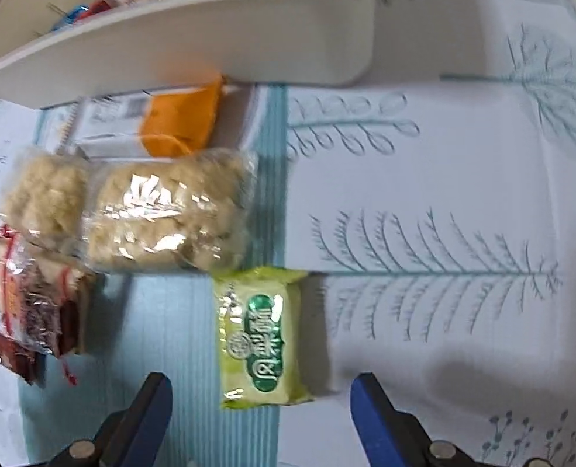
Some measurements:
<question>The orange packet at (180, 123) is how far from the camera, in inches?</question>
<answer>7.4 inches.</answer>
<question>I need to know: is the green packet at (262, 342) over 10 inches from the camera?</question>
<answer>No.</answer>
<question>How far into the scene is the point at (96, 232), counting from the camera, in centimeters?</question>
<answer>18.3 centimeters.</answer>
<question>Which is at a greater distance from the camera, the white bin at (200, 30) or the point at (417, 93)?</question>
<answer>The point at (417, 93).</answer>
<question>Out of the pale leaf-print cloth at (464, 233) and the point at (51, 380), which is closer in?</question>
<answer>The pale leaf-print cloth at (464, 233).</answer>
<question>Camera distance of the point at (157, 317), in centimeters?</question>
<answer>19.3 centimeters.</answer>
